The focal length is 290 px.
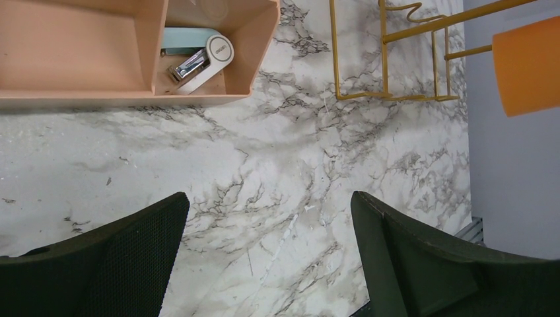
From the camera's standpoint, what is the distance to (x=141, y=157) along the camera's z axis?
0.23 m

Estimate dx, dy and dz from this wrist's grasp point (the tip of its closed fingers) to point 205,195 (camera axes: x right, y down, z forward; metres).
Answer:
(-0.065, 0.012, 0.117)

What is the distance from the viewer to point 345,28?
405 mm

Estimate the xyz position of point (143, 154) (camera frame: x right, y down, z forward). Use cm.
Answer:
(-11.3, -0.6, 23.2)

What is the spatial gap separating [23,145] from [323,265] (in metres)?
0.33

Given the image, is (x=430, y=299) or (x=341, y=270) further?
(x=341, y=270)

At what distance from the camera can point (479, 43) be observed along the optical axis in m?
0.74

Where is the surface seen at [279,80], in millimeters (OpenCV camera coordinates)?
(-4, -93, 325)

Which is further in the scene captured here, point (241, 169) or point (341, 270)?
point (341, 270)

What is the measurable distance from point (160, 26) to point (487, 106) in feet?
2.76

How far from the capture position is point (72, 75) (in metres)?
0.18

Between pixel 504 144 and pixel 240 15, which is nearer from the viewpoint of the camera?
pixel 240 15

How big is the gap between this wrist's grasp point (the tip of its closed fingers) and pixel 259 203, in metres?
0.16

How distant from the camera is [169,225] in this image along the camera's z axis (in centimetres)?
12.4

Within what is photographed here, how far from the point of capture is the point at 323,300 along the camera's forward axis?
375 mm

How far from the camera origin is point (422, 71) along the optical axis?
0.57 meters

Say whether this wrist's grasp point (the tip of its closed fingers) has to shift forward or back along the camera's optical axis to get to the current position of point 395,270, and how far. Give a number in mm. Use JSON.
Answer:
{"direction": "back", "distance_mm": 55}

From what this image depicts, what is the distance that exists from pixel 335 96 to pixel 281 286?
0.25 meters

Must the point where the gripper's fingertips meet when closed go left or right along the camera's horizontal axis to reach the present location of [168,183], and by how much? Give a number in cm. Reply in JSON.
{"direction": "left", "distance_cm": 9.1}

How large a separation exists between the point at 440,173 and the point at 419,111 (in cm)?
16.3

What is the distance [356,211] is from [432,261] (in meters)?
0.07

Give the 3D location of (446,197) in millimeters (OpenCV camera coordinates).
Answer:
(377, 83, 653)

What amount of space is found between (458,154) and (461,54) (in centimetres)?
27.6

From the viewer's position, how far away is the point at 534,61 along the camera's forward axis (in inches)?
9.51

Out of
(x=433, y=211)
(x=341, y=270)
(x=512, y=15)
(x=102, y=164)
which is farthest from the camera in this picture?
(x=512, y=15)

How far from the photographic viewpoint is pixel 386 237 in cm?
10.2

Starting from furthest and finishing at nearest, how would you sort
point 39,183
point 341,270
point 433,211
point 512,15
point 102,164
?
point 512,15
point 433,211
point 341,270
point 102,164
point 39,183
